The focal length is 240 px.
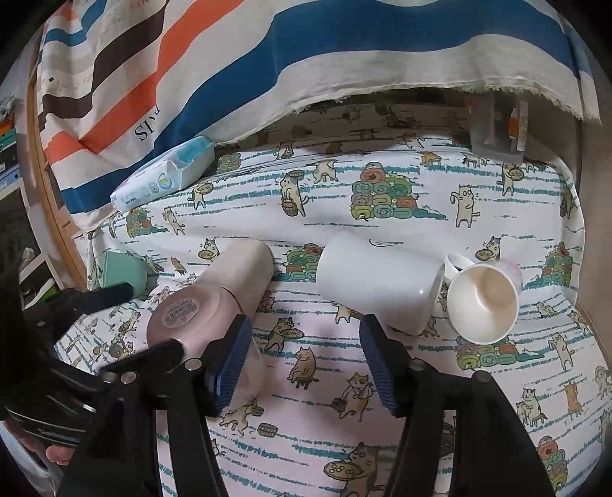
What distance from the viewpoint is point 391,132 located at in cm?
29.3

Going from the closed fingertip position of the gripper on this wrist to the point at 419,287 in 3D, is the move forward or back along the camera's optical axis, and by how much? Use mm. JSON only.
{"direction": "forward", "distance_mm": 46}

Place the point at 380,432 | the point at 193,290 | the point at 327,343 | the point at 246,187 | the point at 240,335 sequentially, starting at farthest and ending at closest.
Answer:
the point at 246,187
the point at 327,343
the point at 193,290
the point at 380,432
the point at 240,335

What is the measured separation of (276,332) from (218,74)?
34.4 cm

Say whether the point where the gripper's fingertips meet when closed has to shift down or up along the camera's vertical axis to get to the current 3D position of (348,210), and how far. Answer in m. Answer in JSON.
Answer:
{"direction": "up", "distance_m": 0.089}

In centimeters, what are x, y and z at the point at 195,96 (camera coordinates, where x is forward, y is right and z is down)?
(26.2, -16.7, -24.4)

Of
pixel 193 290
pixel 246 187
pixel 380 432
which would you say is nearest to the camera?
pixel 380 432

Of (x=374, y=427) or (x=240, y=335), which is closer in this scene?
(x=240, y=335)

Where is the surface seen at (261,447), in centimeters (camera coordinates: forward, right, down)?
(13.9, -3.6, 15.1)

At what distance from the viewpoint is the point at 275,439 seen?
14.5 centimetres

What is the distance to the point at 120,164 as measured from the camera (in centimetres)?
36.8

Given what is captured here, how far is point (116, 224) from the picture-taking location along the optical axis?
352 mm

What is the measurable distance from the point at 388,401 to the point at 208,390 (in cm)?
6.4

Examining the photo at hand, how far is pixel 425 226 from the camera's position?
0.801 ft

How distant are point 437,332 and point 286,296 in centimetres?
18.7

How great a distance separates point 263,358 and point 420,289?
0.538ft

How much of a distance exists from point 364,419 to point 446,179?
245 millimetres

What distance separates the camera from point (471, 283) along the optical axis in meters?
0.22

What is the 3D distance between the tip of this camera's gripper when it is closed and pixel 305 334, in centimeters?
12.2

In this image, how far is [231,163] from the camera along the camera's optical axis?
355 mm

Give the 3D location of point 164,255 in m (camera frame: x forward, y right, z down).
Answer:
(0.361, -0.250, -0.005)

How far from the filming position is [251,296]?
0.855ft

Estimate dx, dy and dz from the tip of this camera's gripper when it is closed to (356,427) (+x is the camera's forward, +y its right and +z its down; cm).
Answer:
(1.6, 3.8, 9.5)

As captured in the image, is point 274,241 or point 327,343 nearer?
point 327,343

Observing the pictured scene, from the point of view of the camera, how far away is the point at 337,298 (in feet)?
0.78

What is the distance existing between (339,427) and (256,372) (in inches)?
3.32

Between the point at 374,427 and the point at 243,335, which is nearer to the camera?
the point at 243,335
